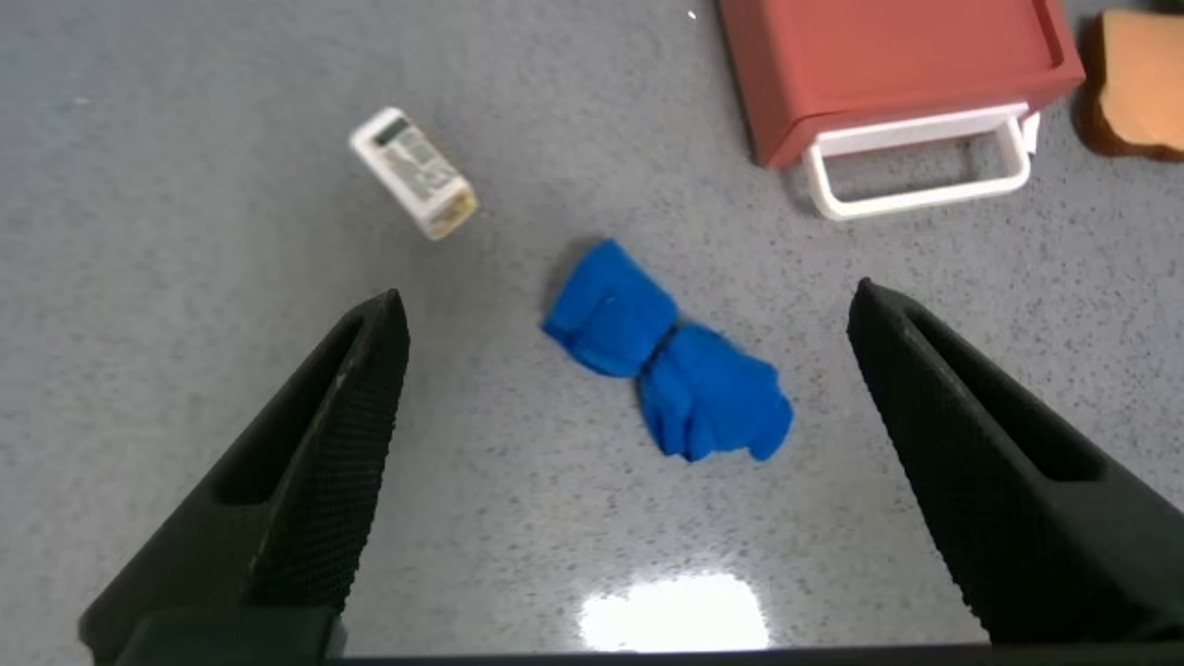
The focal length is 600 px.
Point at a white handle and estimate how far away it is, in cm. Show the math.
Position in the image: (996, 119)
Endpoints: (808, 180), (1024, 147)
Size in the image = sqrt((1024 - 808)**2 + (180 - 147)**2) = 219 px
Actual size ~ 15.3 cm
Distance = focal length * actual size / size in the image = 600 * 15.3 / 219 = 41.9 cm
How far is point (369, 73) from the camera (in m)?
0.447
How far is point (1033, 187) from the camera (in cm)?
45.0
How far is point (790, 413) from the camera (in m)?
0.363
